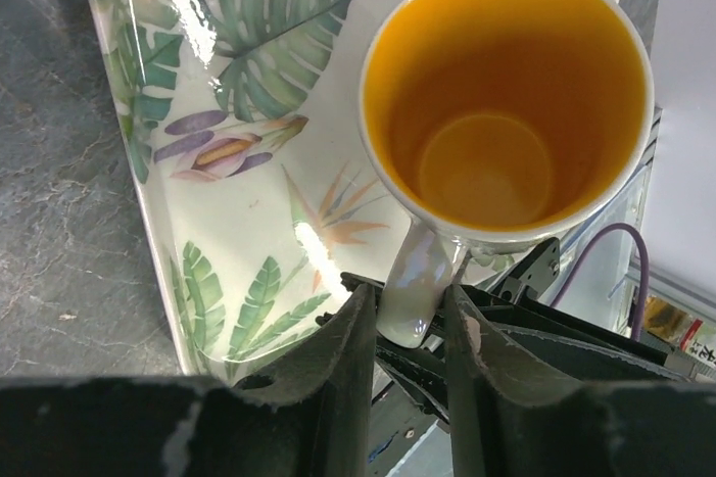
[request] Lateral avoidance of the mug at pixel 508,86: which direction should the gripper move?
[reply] left
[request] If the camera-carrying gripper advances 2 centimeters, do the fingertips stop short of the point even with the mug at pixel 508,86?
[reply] yep
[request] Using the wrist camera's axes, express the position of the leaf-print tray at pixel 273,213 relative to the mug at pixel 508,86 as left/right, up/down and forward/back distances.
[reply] left 9.6 centimeters, then down 3.7 centimeters, then forward 6.8 centimeters
